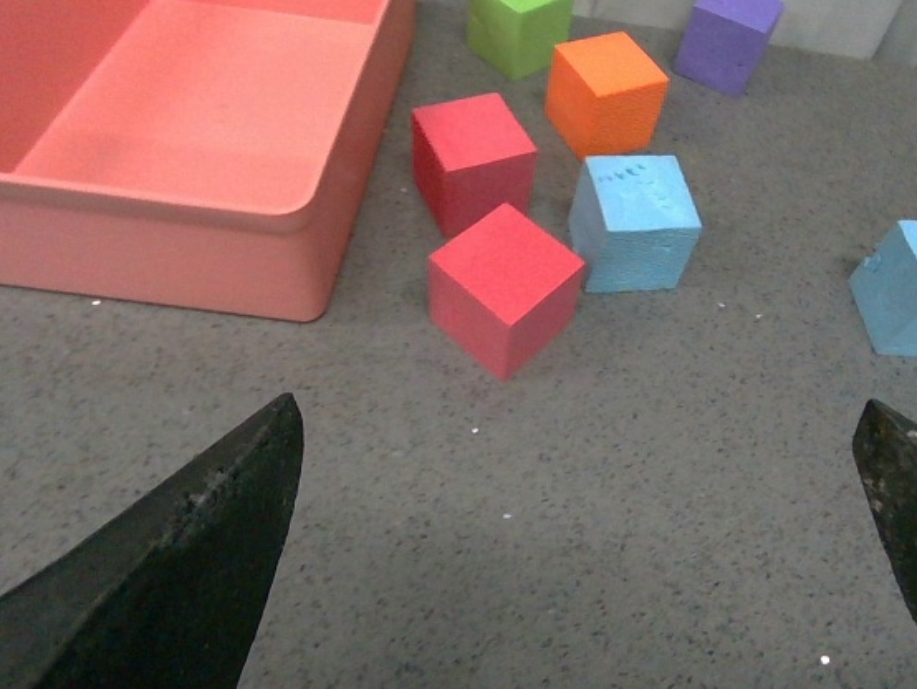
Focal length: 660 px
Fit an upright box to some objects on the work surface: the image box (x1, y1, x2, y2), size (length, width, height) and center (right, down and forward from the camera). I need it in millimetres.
- red cube: [429, 204, 584, 379], [64, 62, 57], [25, -24, 363] mm

